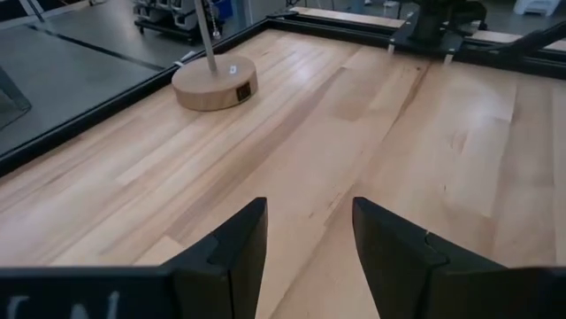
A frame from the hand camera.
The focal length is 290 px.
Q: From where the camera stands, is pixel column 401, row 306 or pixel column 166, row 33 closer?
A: pixel column 401, row 306
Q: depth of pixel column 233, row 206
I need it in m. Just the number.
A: 0.31
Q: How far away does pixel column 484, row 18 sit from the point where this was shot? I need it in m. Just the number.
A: 0.62
